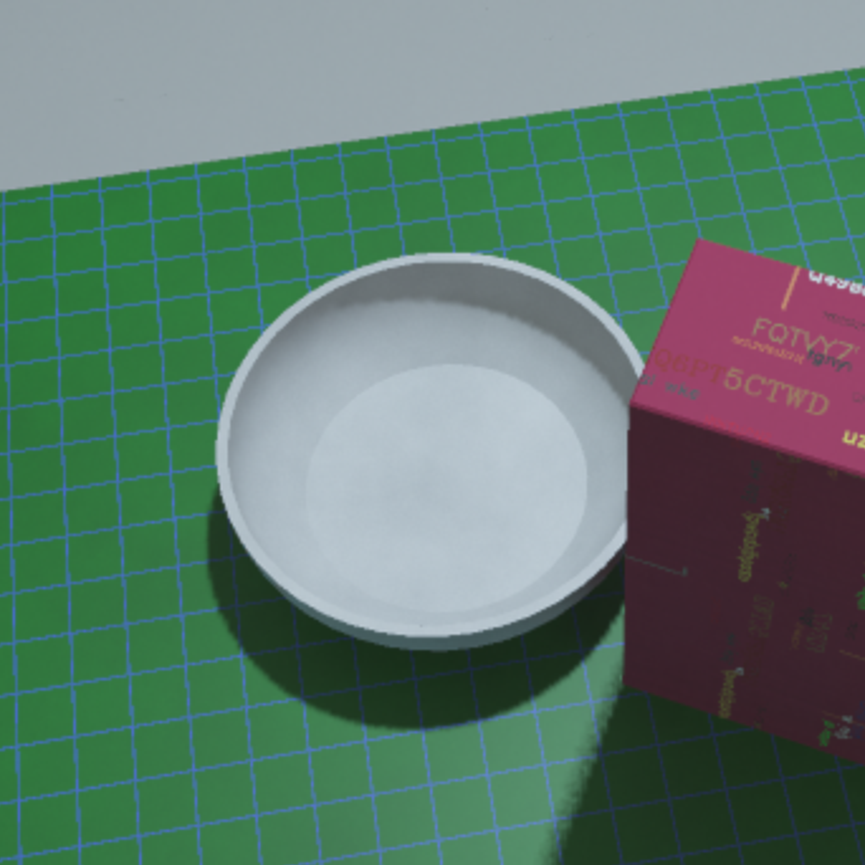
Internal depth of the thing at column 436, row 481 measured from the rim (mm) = 33
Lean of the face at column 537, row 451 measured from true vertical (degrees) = 90
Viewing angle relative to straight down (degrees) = 31
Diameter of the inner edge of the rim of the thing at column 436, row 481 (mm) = 131
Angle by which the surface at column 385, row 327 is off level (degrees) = 50
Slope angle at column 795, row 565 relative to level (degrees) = 90
